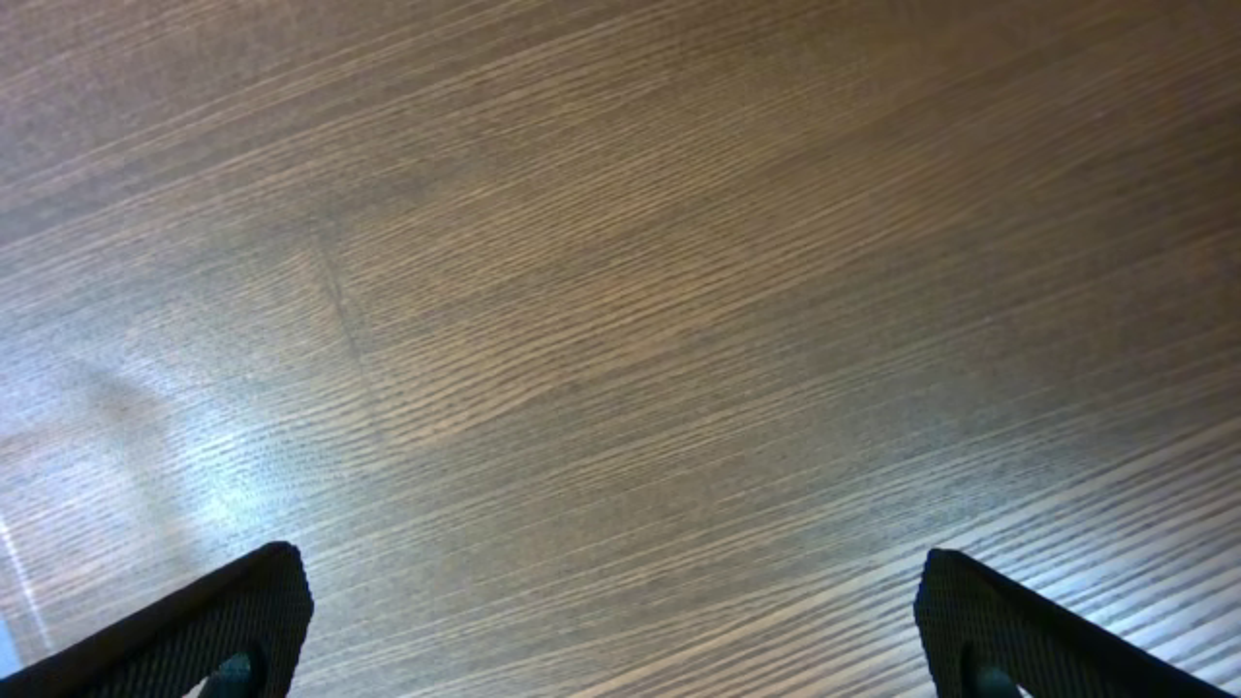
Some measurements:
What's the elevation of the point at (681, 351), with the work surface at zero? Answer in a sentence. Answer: Measured up from the work surface, the point at (681, 351) is at 0 millimeters.
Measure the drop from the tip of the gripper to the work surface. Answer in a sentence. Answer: To bring its tips level with the work surface, the hand must descend 168 millimeters.
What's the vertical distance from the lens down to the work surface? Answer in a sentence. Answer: The camera is 264 millimeters above the work surface.
